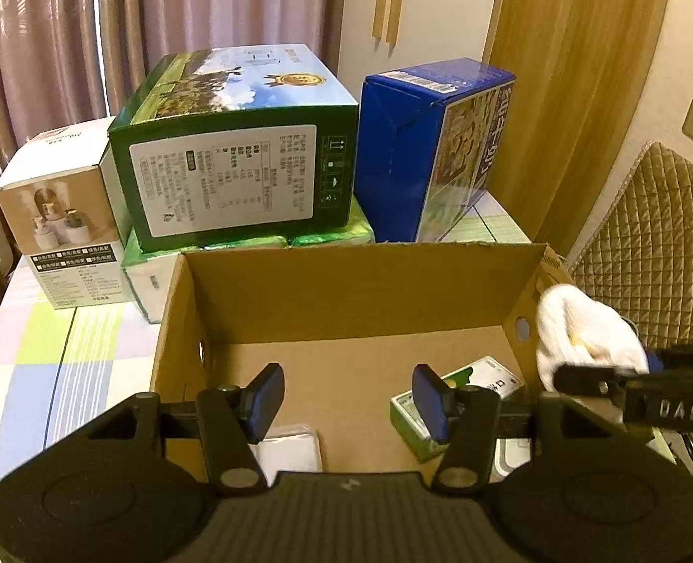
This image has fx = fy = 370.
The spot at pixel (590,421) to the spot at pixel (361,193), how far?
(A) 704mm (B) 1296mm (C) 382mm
(C)
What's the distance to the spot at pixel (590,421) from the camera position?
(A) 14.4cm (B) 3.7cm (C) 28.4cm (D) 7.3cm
(D)
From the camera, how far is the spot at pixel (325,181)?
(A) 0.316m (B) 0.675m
(A)
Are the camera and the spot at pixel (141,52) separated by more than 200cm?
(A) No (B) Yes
(A)
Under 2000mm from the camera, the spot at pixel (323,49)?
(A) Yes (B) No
(A)
